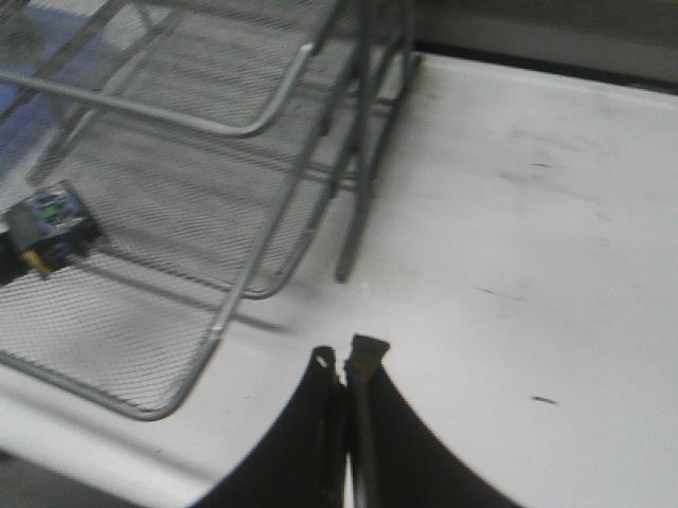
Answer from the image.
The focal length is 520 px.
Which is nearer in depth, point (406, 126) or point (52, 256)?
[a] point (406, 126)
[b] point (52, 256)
b
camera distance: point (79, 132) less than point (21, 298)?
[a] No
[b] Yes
a
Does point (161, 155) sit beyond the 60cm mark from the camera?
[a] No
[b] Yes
a
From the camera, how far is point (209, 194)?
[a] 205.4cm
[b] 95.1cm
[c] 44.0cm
c
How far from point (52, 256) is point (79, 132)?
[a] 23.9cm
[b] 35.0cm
a
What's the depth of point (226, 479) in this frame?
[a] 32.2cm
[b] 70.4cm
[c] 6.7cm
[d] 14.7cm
c
